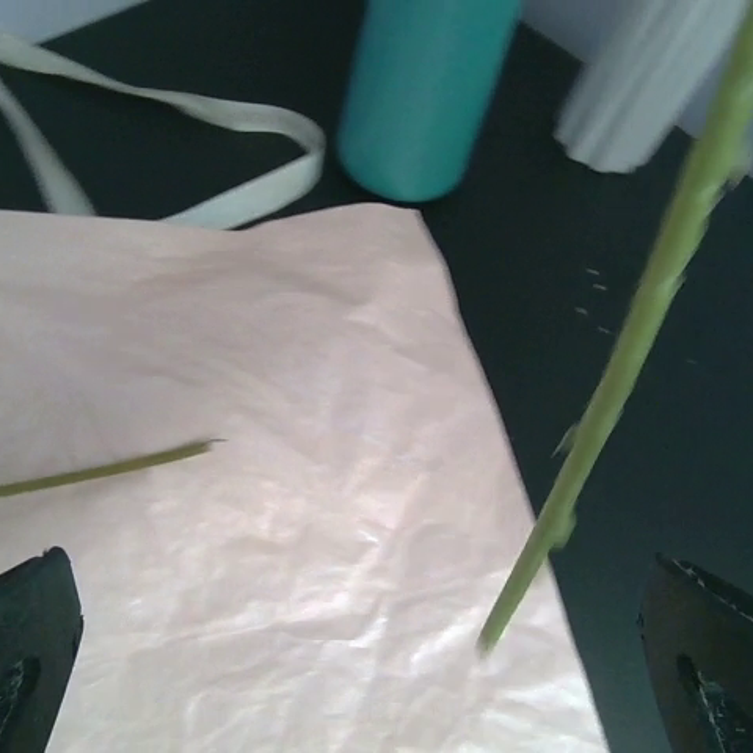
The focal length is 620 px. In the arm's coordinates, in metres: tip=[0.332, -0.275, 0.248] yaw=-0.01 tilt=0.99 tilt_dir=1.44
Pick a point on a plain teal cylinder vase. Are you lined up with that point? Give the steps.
Plain teal cylinder vase: pixel (429, 55)
Where the gripper would land if lowered straight down: (277, 690)
Gap right in the image ≈ 0.057 m
Gap up in the image ≈ 0.329 m
Image right, in the arm's axes = (cos(yaw), sin(yaw)) = (cos(-0.01), sin(-0.01)) = (1.000, -0.010)
Image up, in the arm's axes = (-sin(yaw), cos(yaw)) = (0.010, 1.000)
Move = gap right × image right + gap up × image up = 0.057 × (1.000, -0.010) + 0.329 × (0.010, 1.000) = (0.060, 0.328) m
Goal = tip + move = (0.332, -0.275) + (0.060, 0.328) = (0.392, 0.053) m
Length of the move = √(0.060² + 0.328²) = 0.333 m
Lined up (within 0.02 m)? 0.333 ≥ 0.02, so no
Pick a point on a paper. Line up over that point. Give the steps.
Paper: pixel (289, 587)
Where the gripper would land if lowered straight down: (277, 690)
Gap right in the image ≈ 0.003 m
Gap up in the image ≈ 0.048 m
Image right, in the arm's axes = (cos(yaw), sin(yaw)) = (cos(-0.01), sin(-0.01)) = (1.000, -0.010)
Image up, in the arm's axes = (-sin(yaw), cos(yaw)) = (0.010, 1.000)
Move = gap right × image right + gap up × image up = 0.003 × (1.000, -0.010) + 0.048 × (0.010, 1.000) = (0.003, 0.048) m
Goal = tip + move = (0.332, -0.275) + (0.003, 0.048) = (0.335, -0.227) m
Length of the move = √(0.003² + 0.048²) = 0.048 m
Already lined up (within 0.02 m)? 0.048 ≥ 0.02, so no
